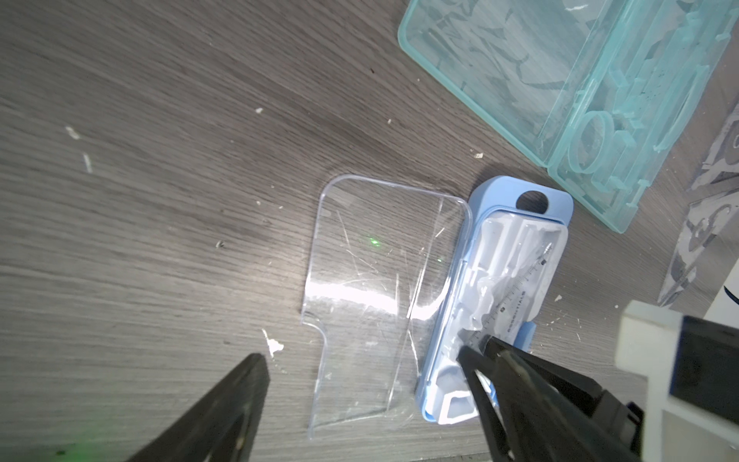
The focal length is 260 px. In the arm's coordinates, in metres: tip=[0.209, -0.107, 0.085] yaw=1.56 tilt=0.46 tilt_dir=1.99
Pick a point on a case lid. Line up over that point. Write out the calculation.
Case lid: at (388, 233)
Spot straight below the gripper: (324, 279)
Error right in the image ≈ 0.043 m
Error up in the image ≈ 0.022 m
Image right, in the arm's axes = (cos(yaw), sin(yaw)) = (cos(1.56), sin(1.56)) = (0.011, 1.000)
Image up, in the arm's axes = (-sin(yaw), cos(yaw)) = (-1.000, 0.011)
Move = error right × image right + error up × image up = 0.043 × (0.011, 1.000) + 0.022 × (-1.000, 0.011) = (-0.022, 0.043) m
Goal = tip + move = (0.209, -0.107) + (-0.022, 0.043) = (0.187, -0.064) m
Distance to move = √((-0.022)² + 0.043²) = 0.048 m
Lined up to begin with (within 0.02 m)? 0.048 ≥ 0.02, so no
